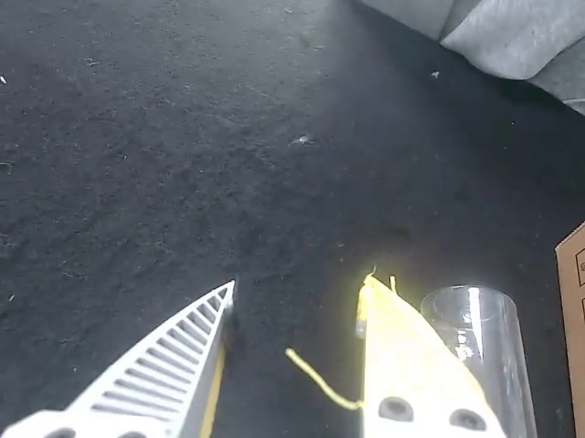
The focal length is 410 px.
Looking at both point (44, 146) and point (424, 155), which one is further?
point (424, 155)

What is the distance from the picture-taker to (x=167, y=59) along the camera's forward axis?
1.018 feet

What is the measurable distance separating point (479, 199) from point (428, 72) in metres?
0.14

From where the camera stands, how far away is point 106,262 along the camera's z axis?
0.21 meters

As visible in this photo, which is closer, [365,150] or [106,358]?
[106,358]

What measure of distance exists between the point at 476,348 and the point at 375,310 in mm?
85

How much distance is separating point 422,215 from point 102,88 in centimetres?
22.7

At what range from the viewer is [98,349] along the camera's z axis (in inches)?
7.17

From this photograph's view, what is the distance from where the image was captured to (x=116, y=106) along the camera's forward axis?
272 mm

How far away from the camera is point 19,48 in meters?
0.29

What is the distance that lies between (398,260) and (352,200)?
47 millimetres

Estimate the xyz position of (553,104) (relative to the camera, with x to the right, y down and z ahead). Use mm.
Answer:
(244, -98, 376)

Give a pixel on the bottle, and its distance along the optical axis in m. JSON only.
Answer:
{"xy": [480, 343], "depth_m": 0.177}

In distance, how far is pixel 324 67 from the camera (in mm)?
342

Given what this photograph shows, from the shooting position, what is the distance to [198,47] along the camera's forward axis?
0.33 metres

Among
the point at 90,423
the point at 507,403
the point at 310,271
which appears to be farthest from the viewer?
the point at 310,271

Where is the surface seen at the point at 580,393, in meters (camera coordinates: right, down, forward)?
(0.143, 0.087, 0.197)

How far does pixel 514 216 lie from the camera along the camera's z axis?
27.9 cm
